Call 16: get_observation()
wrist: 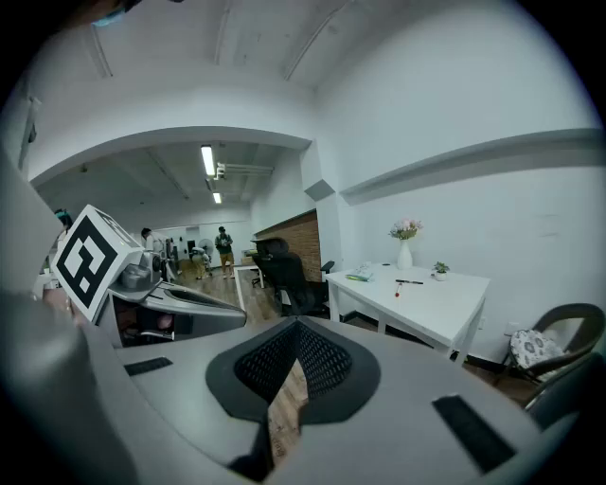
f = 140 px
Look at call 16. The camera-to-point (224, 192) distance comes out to 4.42 metres.
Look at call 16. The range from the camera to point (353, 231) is 1.50 metres.
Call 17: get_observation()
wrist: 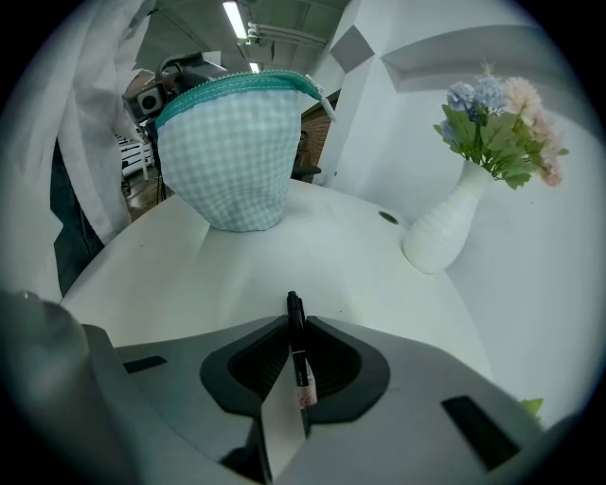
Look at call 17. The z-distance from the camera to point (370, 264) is 0.20 metres.
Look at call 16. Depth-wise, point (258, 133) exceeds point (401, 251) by 0.37 metres.
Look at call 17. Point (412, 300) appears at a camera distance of 0.16 metres.
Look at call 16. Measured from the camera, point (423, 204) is 0.83 metres away.
